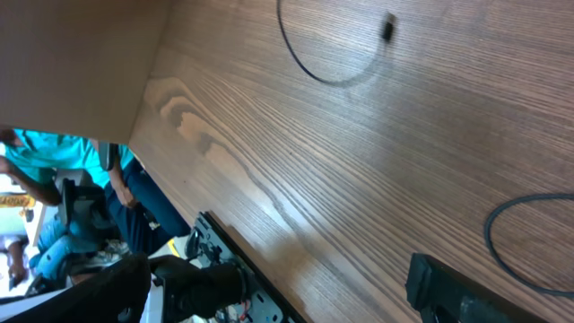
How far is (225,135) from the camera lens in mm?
536

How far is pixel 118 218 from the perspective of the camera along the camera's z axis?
130.3cm

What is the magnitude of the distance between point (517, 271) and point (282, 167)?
299mm

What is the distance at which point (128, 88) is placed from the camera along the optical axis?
28.71 inches

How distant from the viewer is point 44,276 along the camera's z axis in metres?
1.941

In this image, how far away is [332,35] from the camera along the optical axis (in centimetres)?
41.0

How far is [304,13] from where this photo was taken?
44.5 cm

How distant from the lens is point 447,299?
0.074 m

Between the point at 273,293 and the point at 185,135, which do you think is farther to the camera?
the point at 185,135

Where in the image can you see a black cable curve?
[488, 238]

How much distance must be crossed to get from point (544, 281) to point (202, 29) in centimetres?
66.1

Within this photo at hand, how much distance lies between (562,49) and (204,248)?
515mm

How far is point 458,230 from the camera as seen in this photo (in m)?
0.296

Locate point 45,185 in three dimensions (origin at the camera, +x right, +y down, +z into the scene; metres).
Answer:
(-1.112, 0.114, 1.341)

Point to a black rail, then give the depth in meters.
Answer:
(233, 257), 0.459 meters

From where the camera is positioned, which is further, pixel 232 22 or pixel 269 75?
pixel 232 22

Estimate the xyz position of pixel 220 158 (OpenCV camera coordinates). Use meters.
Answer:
(-0.119, -0.005, 0.543)

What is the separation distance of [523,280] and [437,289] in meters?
0.257

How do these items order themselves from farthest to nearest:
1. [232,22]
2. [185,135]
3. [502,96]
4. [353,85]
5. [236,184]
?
[185,135] > [232,22] > [236,184] > [353,85] > [502,96]
